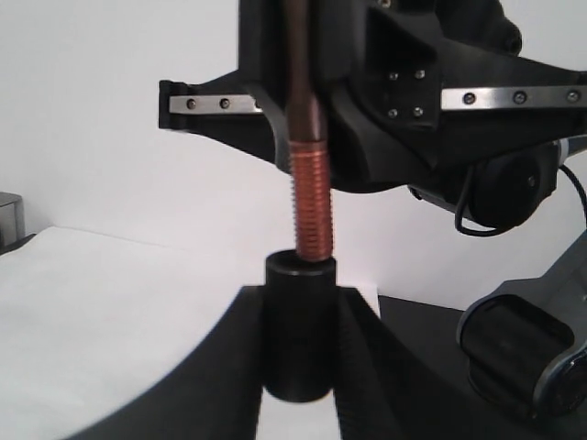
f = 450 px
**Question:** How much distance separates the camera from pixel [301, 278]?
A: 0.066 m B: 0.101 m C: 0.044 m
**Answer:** B

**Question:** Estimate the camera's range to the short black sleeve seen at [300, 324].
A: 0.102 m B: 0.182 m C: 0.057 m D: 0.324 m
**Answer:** A

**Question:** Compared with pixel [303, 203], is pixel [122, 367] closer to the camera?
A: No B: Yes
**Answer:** A

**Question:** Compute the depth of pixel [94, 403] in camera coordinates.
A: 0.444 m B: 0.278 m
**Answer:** A

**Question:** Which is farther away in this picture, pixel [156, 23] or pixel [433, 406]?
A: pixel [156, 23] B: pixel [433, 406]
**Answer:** A

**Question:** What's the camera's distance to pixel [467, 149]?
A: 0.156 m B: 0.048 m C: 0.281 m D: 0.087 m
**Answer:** A

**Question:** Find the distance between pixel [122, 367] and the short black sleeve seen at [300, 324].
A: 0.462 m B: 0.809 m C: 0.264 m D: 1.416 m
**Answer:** A

